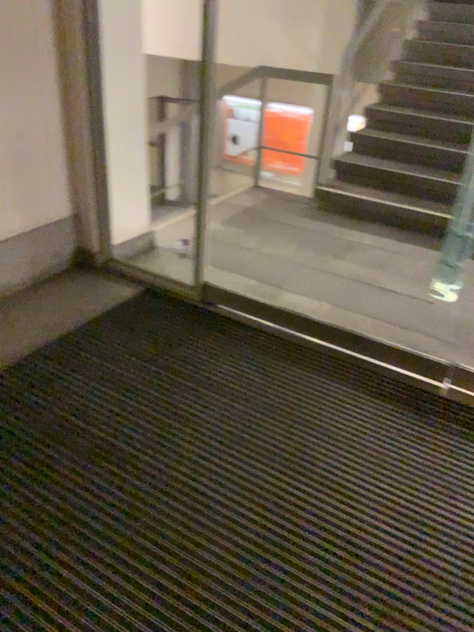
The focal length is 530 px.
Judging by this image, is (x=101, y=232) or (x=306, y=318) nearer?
(x=306, y=318)

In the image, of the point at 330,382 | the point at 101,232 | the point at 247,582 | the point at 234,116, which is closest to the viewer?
the point at 247,582

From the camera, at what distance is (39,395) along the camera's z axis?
2027mm

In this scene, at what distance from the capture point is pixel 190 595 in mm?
1395

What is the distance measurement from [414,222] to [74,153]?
2.50m

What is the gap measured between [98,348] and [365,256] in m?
1.86

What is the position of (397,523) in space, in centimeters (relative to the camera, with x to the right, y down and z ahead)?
(50, 66, 164)

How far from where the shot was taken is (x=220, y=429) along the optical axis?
1944 millimetres

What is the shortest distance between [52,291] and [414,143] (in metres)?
3.03

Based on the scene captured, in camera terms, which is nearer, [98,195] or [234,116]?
[98,195]

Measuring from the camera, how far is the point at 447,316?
280 cm

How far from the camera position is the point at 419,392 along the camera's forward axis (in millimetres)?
2203

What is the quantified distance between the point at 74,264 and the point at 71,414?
1.25 metres

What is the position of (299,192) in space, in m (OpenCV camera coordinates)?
(0.52, -0.96, 4.38)

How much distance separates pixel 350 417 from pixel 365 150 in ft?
9.58

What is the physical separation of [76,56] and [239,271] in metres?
1.38

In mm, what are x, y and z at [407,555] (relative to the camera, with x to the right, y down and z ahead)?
(501, 720, 1547)

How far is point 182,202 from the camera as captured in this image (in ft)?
14.1

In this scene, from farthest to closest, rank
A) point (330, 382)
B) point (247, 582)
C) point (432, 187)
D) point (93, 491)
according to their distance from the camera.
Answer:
point (432, 187)
point (330, 382)
point (93, 491)
point (247, 582)

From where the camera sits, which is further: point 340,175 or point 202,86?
point 340,175

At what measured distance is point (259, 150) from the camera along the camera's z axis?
436 centimetres

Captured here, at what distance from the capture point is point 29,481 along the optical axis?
5.49 ft

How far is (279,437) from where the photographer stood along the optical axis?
1934 mm
